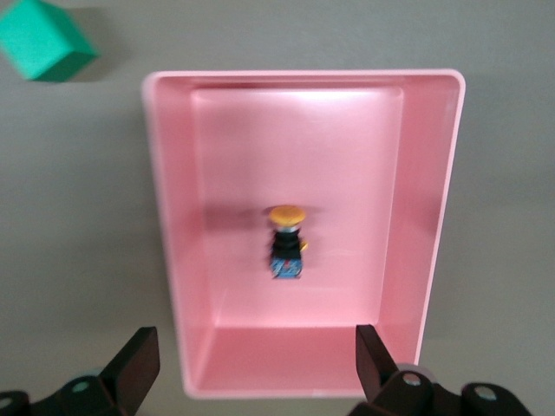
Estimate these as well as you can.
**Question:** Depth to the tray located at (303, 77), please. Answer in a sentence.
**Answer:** Its depth is about 0.263 m.

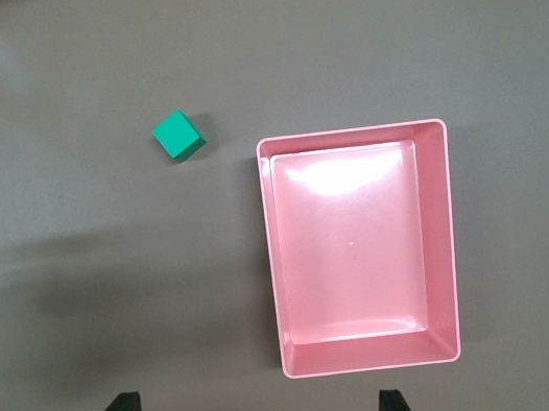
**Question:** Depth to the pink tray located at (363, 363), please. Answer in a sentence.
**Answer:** Its depth is about 0.565 m.

